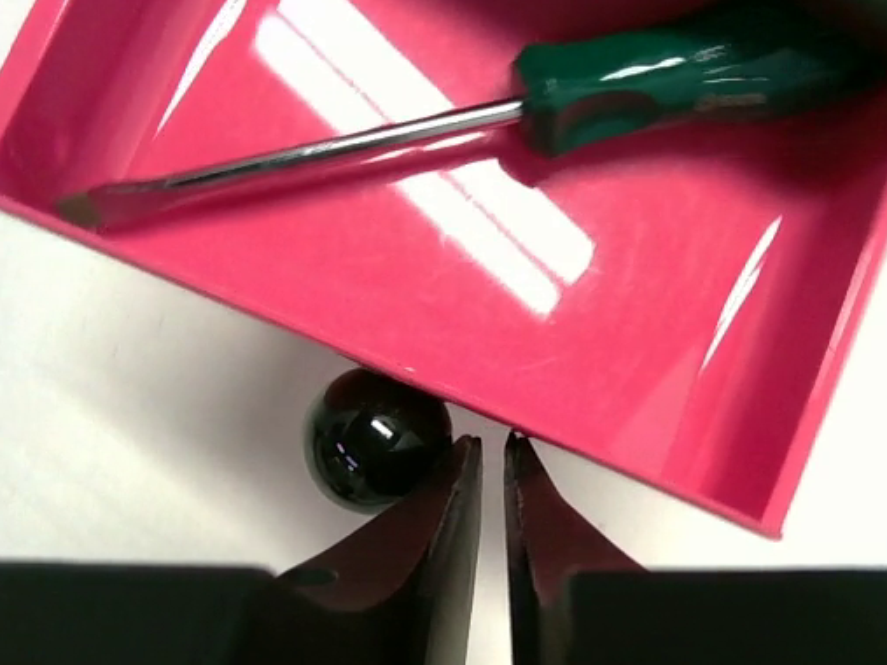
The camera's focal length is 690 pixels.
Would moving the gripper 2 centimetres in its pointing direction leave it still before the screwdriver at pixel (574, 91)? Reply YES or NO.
YES
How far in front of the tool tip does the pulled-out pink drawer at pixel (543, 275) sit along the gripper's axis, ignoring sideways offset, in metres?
0.03 metres ahead.
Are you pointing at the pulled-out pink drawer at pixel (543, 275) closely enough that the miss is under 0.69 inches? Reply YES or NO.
NO
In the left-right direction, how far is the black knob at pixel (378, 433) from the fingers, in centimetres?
Should be 2 centimetres to the left.
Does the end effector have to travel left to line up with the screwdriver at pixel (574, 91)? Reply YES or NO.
NO
